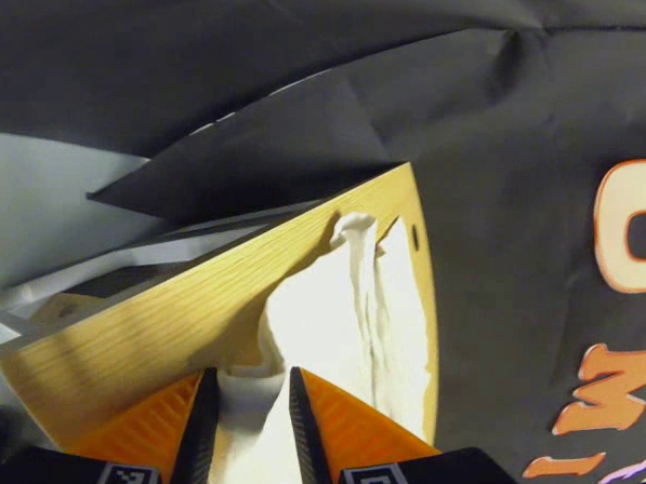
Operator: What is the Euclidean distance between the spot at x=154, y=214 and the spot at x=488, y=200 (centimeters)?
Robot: About 87.5 cm
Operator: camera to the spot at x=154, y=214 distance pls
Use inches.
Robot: About 35.1 in
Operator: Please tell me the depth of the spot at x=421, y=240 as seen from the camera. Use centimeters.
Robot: About 77.0 cm
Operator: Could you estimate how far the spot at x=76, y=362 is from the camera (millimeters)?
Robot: About 91 mm
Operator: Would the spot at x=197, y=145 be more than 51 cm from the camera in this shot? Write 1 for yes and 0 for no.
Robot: 1
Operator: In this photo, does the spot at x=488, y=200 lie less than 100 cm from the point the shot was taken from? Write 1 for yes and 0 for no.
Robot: 1
